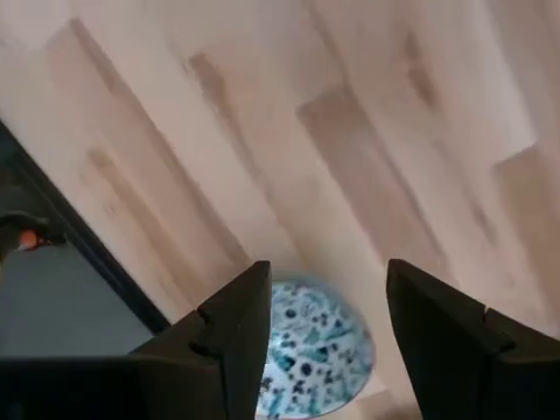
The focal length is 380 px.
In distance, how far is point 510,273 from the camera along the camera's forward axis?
0.291 m

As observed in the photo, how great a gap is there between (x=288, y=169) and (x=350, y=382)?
0.582 ft

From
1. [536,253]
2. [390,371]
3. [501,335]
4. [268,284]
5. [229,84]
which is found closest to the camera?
[501,335]

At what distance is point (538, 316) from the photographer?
303mm

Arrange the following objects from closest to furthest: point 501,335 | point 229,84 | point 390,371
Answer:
point 501,335 < point 229,84 < point 390,371

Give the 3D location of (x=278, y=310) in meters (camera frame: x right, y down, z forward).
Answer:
(-0.001, 0.078, 0.294)

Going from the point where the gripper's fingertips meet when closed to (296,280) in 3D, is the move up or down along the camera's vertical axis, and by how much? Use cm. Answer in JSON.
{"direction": "down", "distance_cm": 3.7}

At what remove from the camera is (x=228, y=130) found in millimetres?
265

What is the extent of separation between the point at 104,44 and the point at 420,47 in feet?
0.665

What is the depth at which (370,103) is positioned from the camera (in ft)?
0.826

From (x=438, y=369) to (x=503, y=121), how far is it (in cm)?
23.1

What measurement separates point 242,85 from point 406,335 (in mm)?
206

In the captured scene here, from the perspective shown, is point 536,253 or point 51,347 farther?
point 51,347

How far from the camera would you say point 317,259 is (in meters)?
0.296

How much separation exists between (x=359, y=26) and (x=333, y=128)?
0.065 metres

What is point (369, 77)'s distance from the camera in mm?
246

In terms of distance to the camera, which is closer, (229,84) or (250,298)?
(250,298)

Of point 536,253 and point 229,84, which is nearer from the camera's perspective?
point 229,84

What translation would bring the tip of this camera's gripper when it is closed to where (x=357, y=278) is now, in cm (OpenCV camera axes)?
(4.6, 3.5, 19.2)

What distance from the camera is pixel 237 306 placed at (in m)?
0.076

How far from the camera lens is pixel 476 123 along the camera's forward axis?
251 mm

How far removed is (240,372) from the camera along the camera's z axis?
71 mm

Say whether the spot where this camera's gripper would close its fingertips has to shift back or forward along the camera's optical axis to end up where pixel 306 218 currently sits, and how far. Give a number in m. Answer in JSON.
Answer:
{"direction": "forward", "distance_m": 0.176}

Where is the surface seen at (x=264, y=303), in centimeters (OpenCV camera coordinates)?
(-0.4, 2.2, 8.9)

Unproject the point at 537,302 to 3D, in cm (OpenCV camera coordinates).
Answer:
(21.0, 7.6, 29.8)

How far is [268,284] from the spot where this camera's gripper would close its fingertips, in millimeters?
21

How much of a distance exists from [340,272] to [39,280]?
9.73 inches
